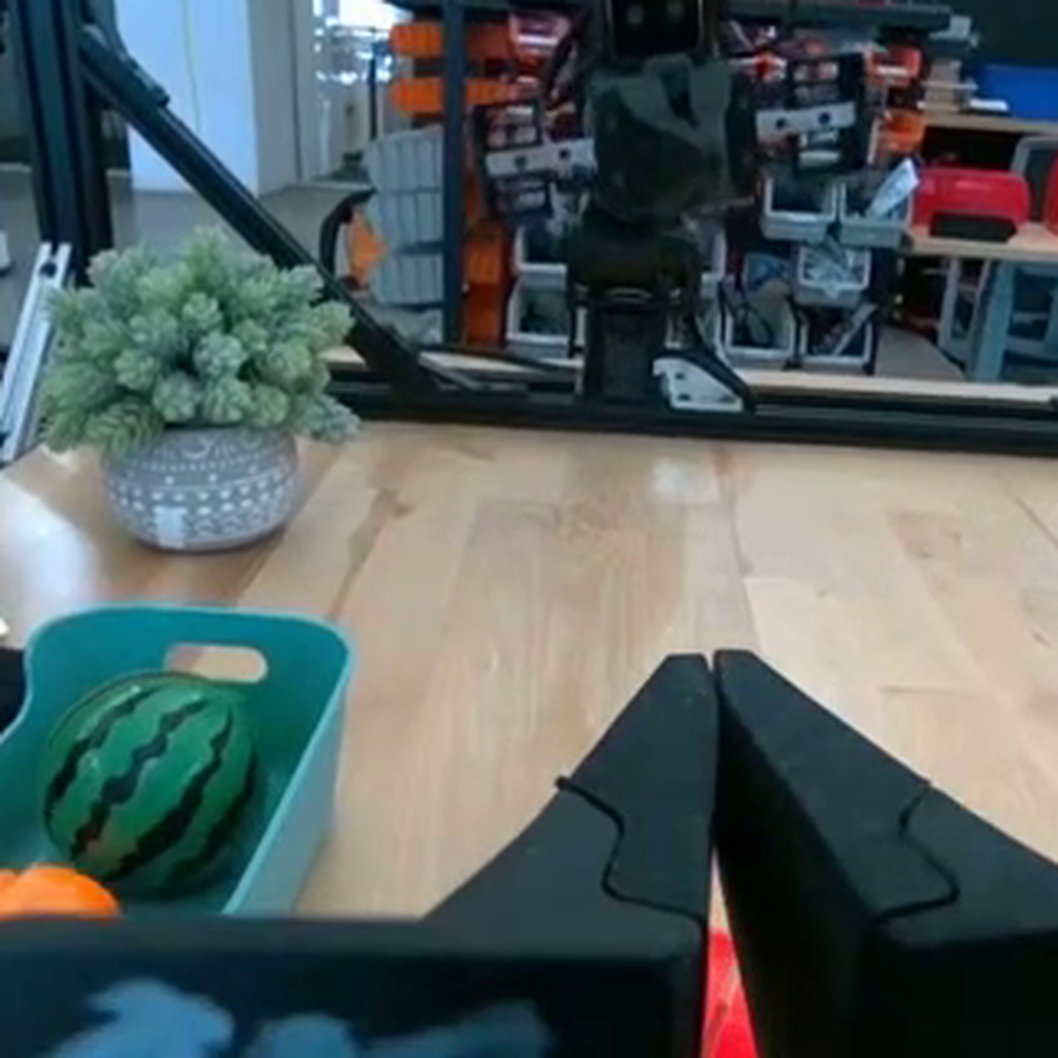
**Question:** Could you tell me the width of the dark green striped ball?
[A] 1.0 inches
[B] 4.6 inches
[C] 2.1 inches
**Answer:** C

